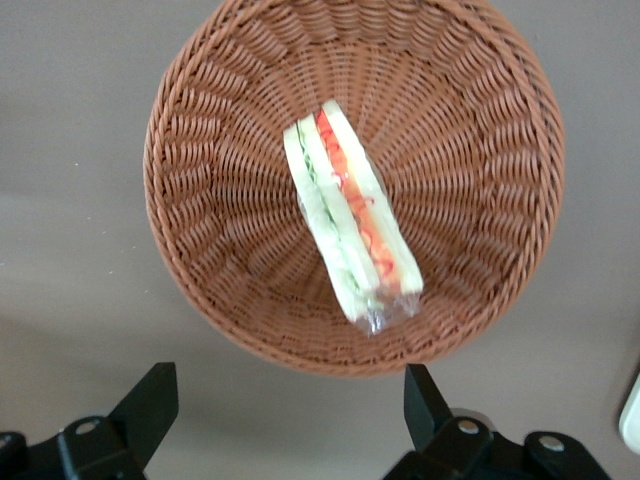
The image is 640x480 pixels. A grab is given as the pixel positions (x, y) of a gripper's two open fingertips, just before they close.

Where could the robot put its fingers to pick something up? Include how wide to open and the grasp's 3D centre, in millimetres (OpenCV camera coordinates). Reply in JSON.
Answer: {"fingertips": [[314, 283], [432, 253]], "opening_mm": 74, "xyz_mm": [30, 14, 236]}

